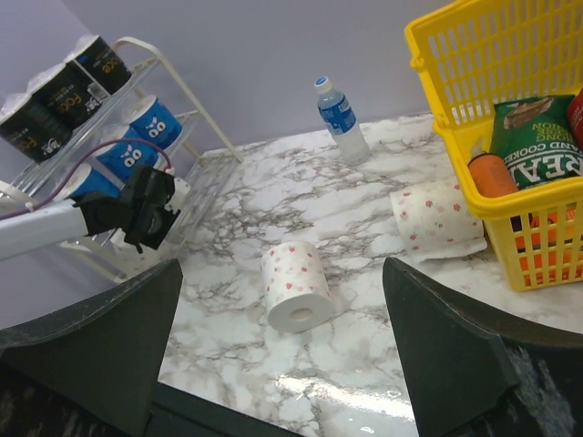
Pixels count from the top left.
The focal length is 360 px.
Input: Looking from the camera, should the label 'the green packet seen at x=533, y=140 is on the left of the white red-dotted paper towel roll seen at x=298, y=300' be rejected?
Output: Yes.
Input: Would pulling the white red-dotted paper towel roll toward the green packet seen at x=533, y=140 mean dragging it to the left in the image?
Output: No.
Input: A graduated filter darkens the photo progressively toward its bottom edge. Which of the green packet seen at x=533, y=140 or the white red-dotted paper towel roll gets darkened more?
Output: The white red-dotted paper towel roll.
